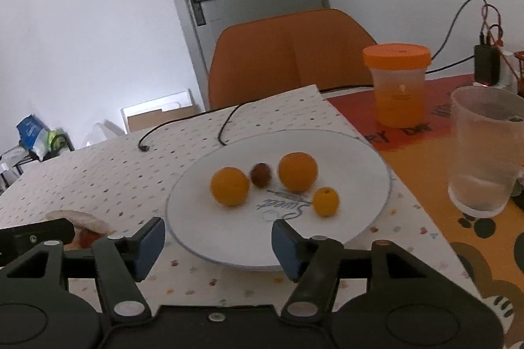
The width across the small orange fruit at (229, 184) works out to 38 mm.
